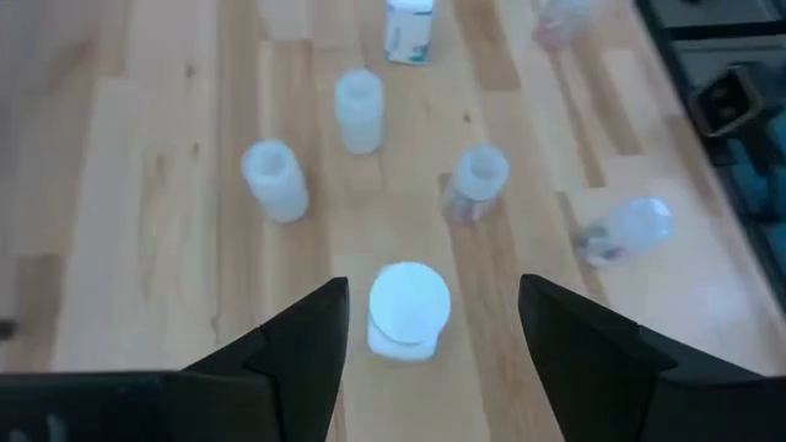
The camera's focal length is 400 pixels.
### If you push the labelled white bottle at (x=272, y=167) sideways from its left side, as seen from the camera, does it move toward the gripper or away from the gripper?
Toward the gripper.

### If the photo is revealed on screen with a downward wipe, which of the small translucent bottle at (x=359, y=85) or the labelled white bottle at (x=272, y=167) shows up first?
The small translucent bottle.

### If the labelled white bottle at (x=272, y=167) were slid straight up to the top edge of the photo, would it still be in the right half?
No.

